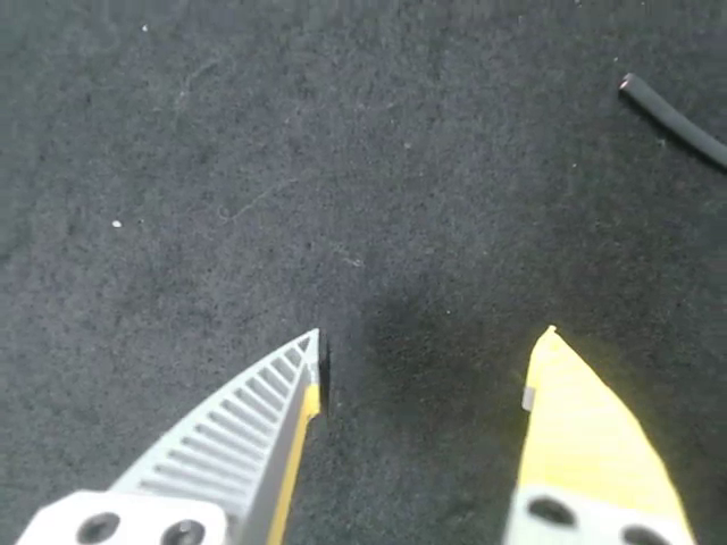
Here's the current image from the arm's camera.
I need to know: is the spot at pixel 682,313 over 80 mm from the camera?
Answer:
yes
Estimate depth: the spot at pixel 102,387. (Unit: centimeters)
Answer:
14.7 cm
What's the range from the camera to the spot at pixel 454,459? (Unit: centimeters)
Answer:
14.8 cm
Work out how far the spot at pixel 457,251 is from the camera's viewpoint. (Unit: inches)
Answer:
5.7 in
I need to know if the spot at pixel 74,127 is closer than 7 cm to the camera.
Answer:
no
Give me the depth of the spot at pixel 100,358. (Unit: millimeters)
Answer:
146 mm
